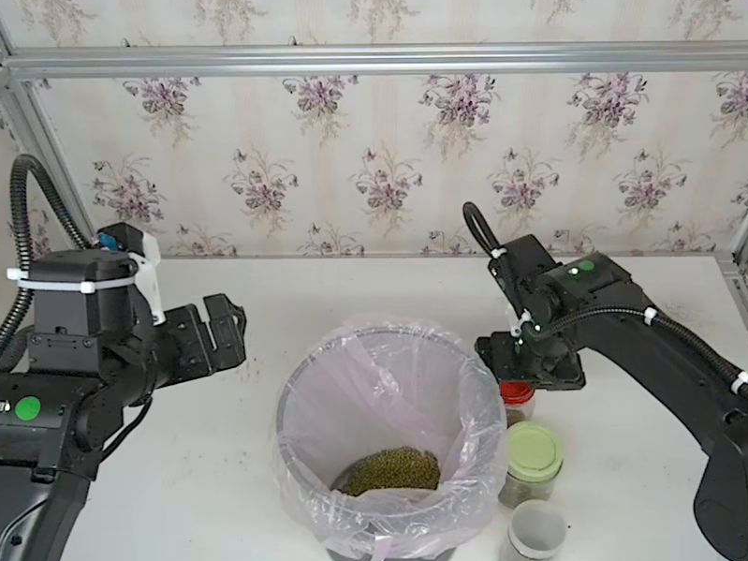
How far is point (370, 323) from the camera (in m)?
0.780
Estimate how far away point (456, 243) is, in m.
1.265
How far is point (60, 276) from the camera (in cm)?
46.3
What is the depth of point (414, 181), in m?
1.163
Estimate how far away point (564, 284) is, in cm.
65.4
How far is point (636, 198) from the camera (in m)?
1.200
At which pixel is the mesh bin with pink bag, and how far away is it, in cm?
(389, 448), 95.2 cm
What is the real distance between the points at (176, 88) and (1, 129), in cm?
25.4
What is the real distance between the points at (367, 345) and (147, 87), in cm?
55.9
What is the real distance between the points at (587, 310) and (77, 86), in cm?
82.9
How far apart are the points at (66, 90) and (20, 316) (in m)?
0.680
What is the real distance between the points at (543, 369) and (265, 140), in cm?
60.3
